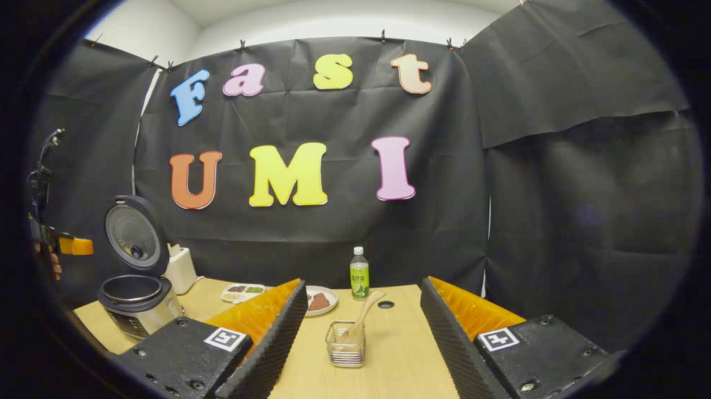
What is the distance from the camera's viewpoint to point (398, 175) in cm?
95.9

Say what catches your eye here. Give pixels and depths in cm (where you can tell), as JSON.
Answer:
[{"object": "clear chopstick holder", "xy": [346, 352]}, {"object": "toaster", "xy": [182, 268], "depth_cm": 64.4}, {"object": "cooker", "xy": [131, 295]}, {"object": "wooden table", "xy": [385, 373]}]

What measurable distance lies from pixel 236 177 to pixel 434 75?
1.157 m

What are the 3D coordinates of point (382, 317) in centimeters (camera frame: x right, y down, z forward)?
(7.7, 39.7, 58.9)

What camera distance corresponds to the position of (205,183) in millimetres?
910

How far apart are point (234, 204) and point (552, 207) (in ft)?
4.216

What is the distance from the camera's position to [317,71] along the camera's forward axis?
39.01 inches

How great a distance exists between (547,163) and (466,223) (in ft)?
1.560

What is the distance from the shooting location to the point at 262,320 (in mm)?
93

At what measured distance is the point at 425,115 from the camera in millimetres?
959

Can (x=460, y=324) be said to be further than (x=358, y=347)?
No

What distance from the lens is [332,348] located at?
0.369 metres

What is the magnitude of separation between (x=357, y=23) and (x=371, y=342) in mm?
1860

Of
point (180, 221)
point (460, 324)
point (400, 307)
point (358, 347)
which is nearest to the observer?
point (460, 324)

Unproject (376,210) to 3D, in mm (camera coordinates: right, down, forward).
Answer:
(88, 53, 958)

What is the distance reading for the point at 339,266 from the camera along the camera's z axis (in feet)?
3.113

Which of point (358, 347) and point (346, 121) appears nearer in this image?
point (358, 347)

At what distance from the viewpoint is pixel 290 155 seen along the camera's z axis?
0.978m
